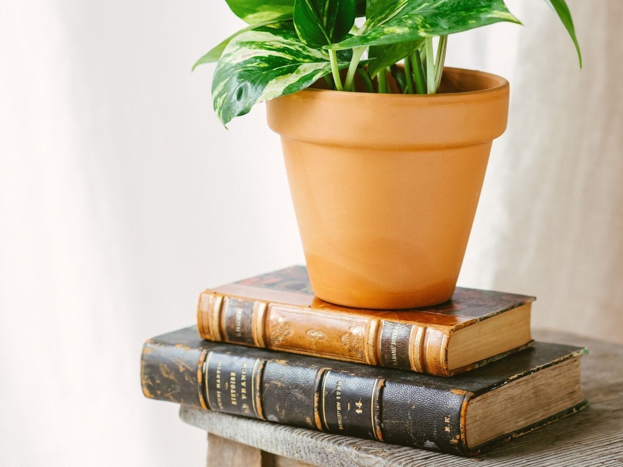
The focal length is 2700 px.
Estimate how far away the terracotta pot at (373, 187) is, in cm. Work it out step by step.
Endpoints: (267, 112), (508, 112)
Actual size ≈ 15.4 cm
Size in the image = 508 - 267 = 241 px
Depth = focal length · actual size / size in the image = 2700 · 15.4 / 241 = 172.5 cm
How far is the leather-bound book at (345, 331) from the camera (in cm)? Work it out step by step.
Endpoints: (199, 298), (529, 340)
Actual size ≈ 21.5 cm
Size in the image = √((529 - 199)² + (340 - 298)²) = 333 px
Depth = focal length · actual size / size in the image = 2700 · 21.5 / 333 = 174.3 cm
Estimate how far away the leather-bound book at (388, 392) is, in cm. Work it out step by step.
Endpoints: (142, 384), (584, 400)
Actual size ≈ 28.1 cm
Size in the image = √((584 - 142)² + (400 - 384)²) = 442 px
Depth = focal length · actual size / size in the image = 2700 · 28.1 / 442 = 171.7 cm
